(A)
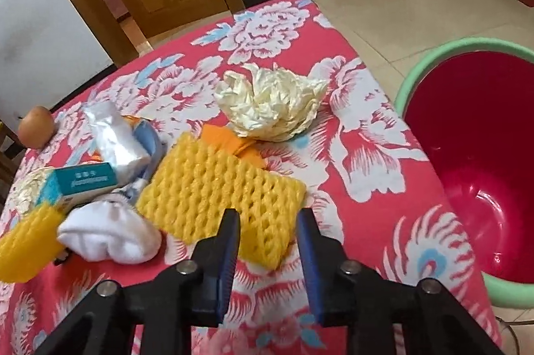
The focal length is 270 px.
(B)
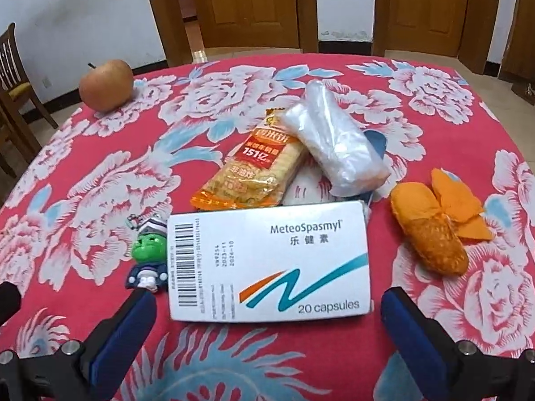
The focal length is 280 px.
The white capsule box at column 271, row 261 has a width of 4.9 centimetres.
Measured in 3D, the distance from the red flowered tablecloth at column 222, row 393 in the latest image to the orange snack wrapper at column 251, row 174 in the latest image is 11.7 centimetres.
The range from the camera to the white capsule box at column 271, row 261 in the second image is 11.2 centimetres.
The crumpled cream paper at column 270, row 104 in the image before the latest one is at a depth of 16.2 centimetres.
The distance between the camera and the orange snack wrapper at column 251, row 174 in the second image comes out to 15.7 centimetres.
